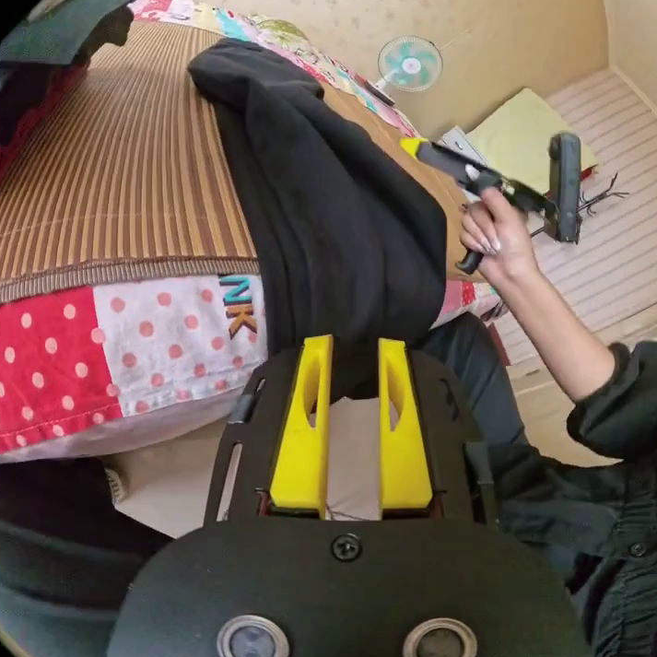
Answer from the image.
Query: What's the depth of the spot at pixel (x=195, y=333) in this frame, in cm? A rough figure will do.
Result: 18
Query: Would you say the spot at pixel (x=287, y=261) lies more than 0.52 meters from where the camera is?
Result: no
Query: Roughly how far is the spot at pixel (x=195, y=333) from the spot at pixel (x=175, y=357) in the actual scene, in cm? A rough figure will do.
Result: 2
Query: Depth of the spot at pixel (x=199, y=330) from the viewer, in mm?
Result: 181
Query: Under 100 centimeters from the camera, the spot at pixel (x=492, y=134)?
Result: no
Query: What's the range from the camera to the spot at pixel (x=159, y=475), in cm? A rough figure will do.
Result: 59
